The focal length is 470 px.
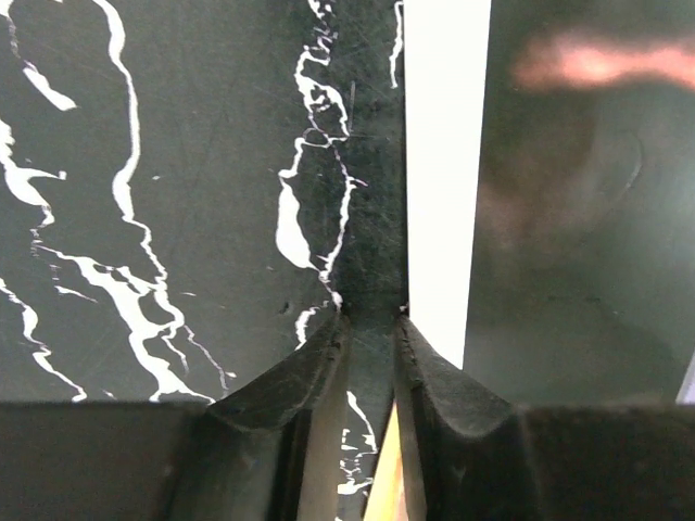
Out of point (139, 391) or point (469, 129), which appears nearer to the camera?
point (469, 129)

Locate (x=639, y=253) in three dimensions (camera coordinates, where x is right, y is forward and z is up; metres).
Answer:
(0.080, 0.124, 0.002)

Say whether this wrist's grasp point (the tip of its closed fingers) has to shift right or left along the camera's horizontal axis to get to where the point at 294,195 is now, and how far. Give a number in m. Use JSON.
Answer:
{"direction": "left", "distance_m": 0.021}

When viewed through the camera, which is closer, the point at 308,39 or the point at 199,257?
the point at 308,39

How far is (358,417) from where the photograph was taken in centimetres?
17.9

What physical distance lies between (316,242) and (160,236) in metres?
0.04

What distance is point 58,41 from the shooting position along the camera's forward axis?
0.10m

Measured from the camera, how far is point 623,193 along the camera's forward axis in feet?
0.37

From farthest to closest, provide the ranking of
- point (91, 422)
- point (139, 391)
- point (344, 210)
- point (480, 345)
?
point (139, 391), point (480, 345), point (344, 210), point (91, 422)

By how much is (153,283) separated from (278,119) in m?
0.07

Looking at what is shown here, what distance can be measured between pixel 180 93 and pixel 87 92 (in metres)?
0.02

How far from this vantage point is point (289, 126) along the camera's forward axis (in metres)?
0.11

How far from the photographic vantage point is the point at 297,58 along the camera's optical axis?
103mm

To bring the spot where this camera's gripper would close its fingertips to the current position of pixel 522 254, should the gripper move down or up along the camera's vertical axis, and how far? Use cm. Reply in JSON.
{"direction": "up", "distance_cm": 2.1}

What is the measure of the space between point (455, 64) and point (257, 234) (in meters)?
0.07

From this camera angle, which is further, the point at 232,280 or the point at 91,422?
the point at 232,280

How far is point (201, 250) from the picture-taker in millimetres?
135

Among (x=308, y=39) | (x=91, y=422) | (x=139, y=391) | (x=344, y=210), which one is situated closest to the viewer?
(x=91, y=422)

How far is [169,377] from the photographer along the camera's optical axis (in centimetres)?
16.9

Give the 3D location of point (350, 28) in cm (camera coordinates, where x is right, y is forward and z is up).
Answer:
(0.1, 9.8, 4.9)

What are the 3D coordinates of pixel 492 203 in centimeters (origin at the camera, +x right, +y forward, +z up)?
(3.7, 11.9, 1.5)

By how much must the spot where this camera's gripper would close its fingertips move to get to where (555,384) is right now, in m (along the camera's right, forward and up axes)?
(0.065, 0.008, -0.024)

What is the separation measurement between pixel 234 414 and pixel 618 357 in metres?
0.13

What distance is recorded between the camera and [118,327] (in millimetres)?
155

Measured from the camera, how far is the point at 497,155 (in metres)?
0.11

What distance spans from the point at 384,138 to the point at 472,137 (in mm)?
21

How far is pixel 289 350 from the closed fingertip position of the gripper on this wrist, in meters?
0.03
